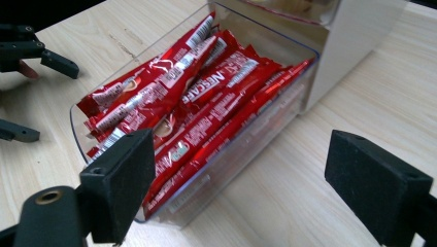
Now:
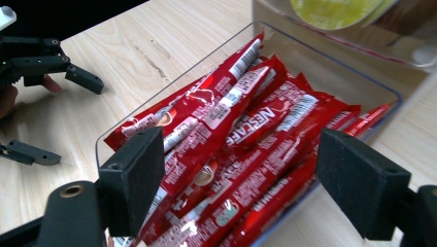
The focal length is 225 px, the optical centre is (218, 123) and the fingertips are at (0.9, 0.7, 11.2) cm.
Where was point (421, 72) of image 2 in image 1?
[325, 30]
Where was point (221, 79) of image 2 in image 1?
[178, 51]
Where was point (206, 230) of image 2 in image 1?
[162, 164]
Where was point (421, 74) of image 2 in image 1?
[325, 32]
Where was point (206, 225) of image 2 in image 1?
[162, 161]
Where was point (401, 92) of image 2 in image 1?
[318, 50]
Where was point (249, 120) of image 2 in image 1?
[203, 83]
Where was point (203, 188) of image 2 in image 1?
[163, 139]
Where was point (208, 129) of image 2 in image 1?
[165, 88]
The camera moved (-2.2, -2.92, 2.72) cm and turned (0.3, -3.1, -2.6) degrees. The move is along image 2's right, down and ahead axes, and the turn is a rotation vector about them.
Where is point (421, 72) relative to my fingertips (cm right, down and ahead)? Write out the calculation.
In image 1: (325, 30)
Lens distortion: small
With the camera's turn undone = (325, 30) rotated by (-0.3, 3.1, 2.6) degrees = (344, 34)
Disparity in x = 344 - 421 = -77 px
Pixels from centre = 344 - 218 = 126 px
Depth = (focal length × move right - pixels from centre × move ahead) / disparity = (225 × (-2.2) - 126 × 2.72) / (-77) = (-495 - 342.72) / (-77) = -837.72 / (-77) = 10.9 cm
Right of the camera = (x - centre x) × depth / focal length = (421 - 218) × 10.9 / 225 = 9.8 cm
Down from the camera = (y - centre y) × depth / focal length = (72 - 123) × 10.9 / 225 = -2.5 cm
From the fingertips = (right, down, depth) - fingertips = (9.8, -2.5, 10.9) - (0.9, 0.7, 11.2) = (8.9, -3.2, -0.3) cm
Between the fingers? no
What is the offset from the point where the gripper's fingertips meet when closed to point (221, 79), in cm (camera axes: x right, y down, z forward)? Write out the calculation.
In image 1: (178, 51)
Lens distortion: small
With the camera's turn undone = (178, 51) rotated by (-0.3, 3.1, 2.6) degrees = (194, 51)
Disparity in y = 51 - 79 = -28 px
Pixels from centre = 51 - 123 = -72 px
Depth = (focal length × move down - pixels from centre × move ahead) / disparity = (225 × (-2.92) - (-72) × 2.72) / (-28) = (-657 - (-195.84)) / (-28) = -461.16 / (-28) = 16.5 cm
Right of the camera = (x - centre x) × depth / focal length = (221 - 218) × 16.5 / 225 = 0.2 cm
Down from the camera = (y - centre y) × depth / focal length = (79 - 123) × 16.5 / 225 = -3.2 cm
From the fingertips = (right, down, depth) - fingertips = (0.2, -3.2, 16.5) - (0.9, 0.7, 11.2) = (-0.7, -3.9, 5.3) cm
Between the fingers? no
